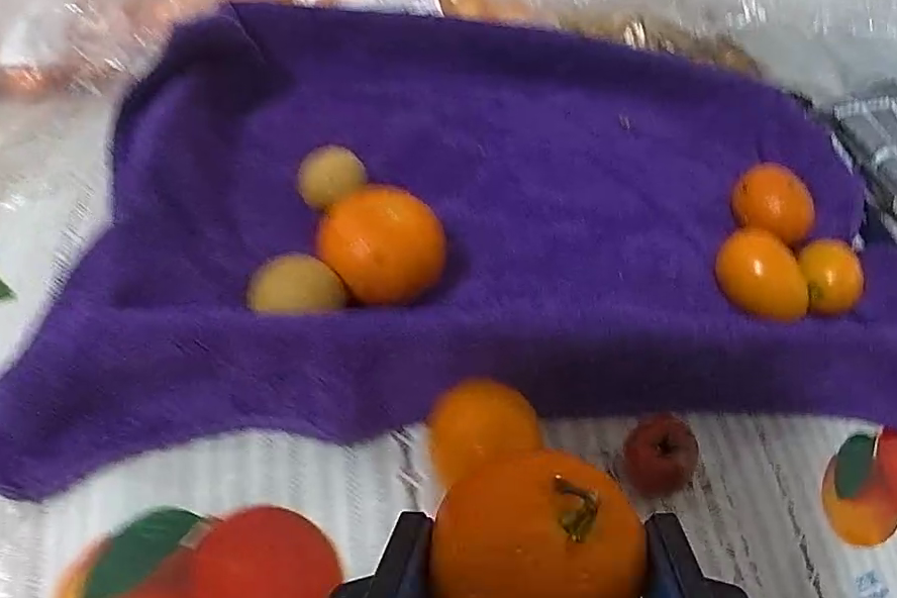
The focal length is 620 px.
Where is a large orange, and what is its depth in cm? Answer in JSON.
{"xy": [528, 591], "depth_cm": 9.8}
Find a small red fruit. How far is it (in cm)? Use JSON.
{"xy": [662, 455], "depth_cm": 17.8}
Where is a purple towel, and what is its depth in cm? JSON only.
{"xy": [549, 146], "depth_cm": 28.1}
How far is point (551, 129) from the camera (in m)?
0.291
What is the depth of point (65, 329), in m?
0.126
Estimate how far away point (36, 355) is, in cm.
12.6
